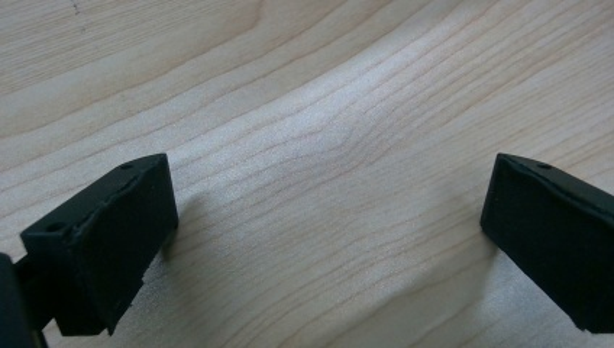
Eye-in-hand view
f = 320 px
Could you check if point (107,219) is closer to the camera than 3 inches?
yes
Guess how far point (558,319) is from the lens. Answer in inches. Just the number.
3.6
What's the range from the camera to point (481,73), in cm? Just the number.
12.4
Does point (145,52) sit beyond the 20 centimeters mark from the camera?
no
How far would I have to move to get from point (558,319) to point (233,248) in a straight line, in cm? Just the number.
9.9
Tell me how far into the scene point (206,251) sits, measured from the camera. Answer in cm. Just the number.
9.6
